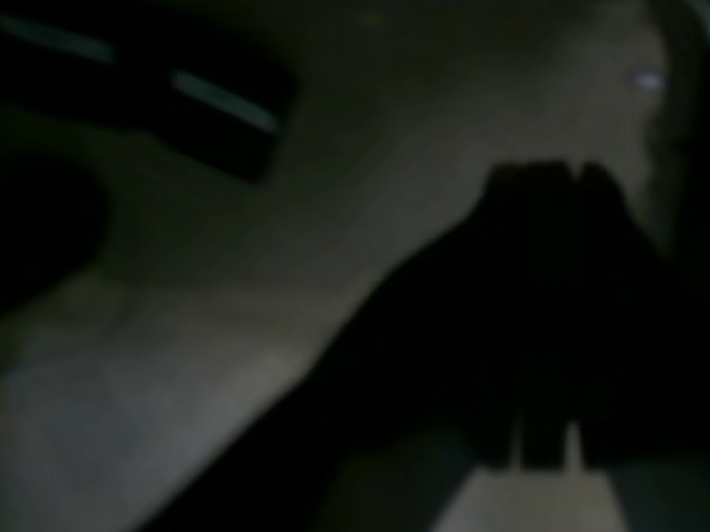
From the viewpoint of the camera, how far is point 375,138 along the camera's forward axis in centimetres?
59.3

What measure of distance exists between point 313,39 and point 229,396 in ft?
1.24

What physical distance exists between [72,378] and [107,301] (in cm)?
11.6

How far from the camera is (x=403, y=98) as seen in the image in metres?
0.57

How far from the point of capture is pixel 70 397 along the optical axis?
0.83 meters

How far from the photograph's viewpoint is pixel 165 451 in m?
0.84

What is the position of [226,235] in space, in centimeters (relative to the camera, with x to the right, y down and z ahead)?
(-10.5, -2.7, 67.9)

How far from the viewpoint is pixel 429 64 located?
21.75 inches

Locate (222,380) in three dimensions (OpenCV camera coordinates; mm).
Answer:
(-122, 112, 768)

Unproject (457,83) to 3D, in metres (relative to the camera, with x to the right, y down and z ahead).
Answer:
(0.079, -0.140, 0.553)

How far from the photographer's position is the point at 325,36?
56.3 cm

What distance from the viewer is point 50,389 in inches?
32.86

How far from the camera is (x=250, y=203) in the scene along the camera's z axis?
65.6 centimetres

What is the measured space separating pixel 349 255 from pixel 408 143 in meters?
0.12

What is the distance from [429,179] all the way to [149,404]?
0.40 metres

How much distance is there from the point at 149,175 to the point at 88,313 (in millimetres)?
173

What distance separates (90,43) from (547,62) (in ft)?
1.08

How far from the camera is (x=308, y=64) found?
578 mm
